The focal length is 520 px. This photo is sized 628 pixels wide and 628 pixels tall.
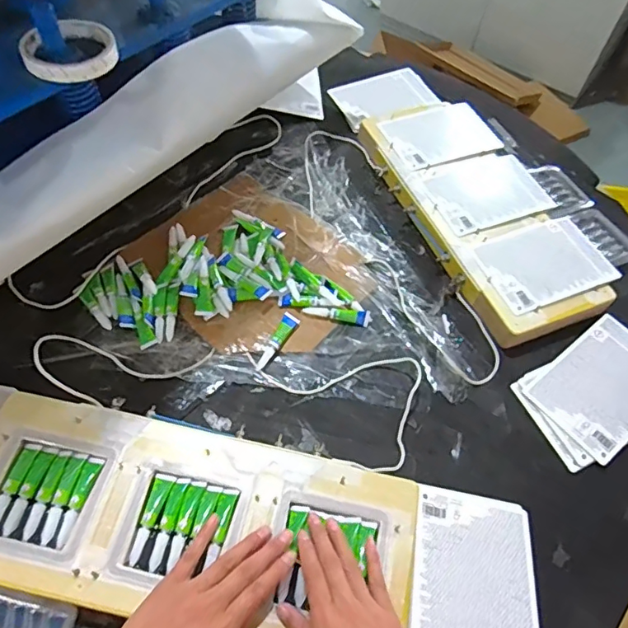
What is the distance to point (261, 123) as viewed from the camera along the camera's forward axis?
0.835 meters

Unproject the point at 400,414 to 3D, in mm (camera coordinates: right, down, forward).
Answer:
(97, 112, 575)

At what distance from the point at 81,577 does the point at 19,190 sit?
14.45 inches

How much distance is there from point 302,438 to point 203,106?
389 millimetres

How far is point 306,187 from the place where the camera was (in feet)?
2.545

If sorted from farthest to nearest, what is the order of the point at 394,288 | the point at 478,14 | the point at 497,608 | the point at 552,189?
the point at 478,14
the point at 552,189
the point at 394,288
the point at 497,608

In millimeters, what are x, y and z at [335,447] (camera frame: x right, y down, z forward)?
(24, 147, 565)

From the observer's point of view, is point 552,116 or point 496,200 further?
point 552,116

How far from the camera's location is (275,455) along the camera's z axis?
0.519m

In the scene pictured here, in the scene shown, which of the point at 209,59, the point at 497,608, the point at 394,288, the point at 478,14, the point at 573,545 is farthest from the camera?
the point at 478,14

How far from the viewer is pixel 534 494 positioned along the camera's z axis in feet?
1.815

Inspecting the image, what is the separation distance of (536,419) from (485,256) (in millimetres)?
216

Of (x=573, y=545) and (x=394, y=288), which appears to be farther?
(x=394, y=288)

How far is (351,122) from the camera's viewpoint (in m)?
0.866

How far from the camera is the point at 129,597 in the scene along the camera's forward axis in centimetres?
44.2

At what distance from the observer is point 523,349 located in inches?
25.64

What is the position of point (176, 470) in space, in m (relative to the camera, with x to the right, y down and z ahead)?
(-0.133, 0.151, 0.500)

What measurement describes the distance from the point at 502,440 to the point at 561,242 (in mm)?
292

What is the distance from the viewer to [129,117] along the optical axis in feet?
1.848

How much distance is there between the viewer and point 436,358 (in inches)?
24.75

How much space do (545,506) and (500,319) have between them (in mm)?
217

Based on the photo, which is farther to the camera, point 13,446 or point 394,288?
point 394,288

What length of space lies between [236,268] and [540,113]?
2.151 meters
